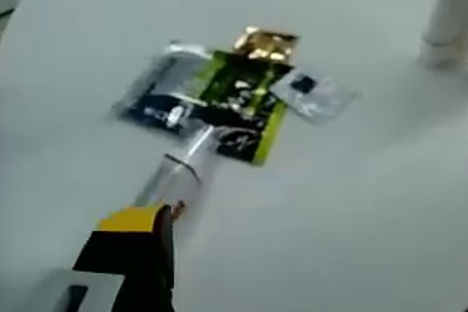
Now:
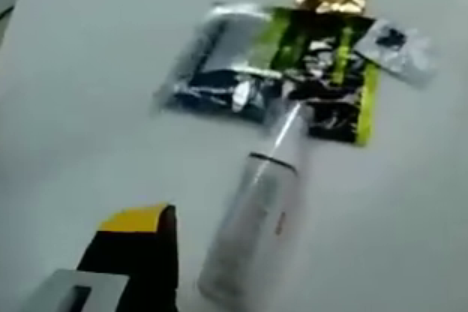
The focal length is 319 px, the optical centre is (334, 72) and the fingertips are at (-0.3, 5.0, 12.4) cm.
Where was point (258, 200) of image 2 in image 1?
[163, 190]
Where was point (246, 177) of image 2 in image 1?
[158, 177]
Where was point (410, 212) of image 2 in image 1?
[287, 223]
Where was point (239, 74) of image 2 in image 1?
[176, 100]
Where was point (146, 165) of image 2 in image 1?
[97, 159]
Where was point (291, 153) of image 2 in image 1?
[199, 164]
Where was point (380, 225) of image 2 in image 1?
[259, 230]
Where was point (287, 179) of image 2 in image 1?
[189, 183]
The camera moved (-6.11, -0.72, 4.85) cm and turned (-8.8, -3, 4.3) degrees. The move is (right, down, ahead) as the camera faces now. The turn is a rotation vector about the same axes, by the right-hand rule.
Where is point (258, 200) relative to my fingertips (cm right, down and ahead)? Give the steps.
Match in image 1: (163, 190)
Lens distortion: too large to triangulate
Estimated depth ≈ 14.6 cm
Right of the camera ≈ -3.8 cm
Down from the camera ≈ 6.4 cm
From the fingertips = (right, down, depth) − fingertips = (-3.8, 6.4, 14.6) − (-0.3, 5.0, 12.4) = (-3.5, 1.4, 2.2) cm
Between the fingers? no
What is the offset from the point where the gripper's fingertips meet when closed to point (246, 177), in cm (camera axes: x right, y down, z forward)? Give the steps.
Match in image 1: (158, 177)
Lens distortion: too large to triangulate
Estimated depth ≈ 15.4 cm
Right of the camera ≈ -4.5 cm
Down from the camera ≈ 5.4 cm
From the fingertips = (right, down, depth) − fingertips = (-4.5, 5.4, 15.4) − (-0.3, 5.0, 12.4) = (-4.2, 0.4, 3.0) cm
Between the fingers? no
